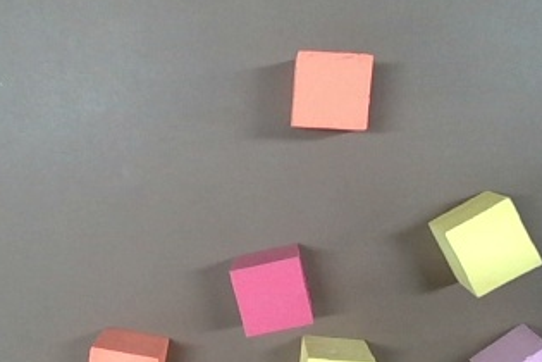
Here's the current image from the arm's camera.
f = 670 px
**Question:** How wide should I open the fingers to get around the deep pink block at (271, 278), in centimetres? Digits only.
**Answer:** 6.0

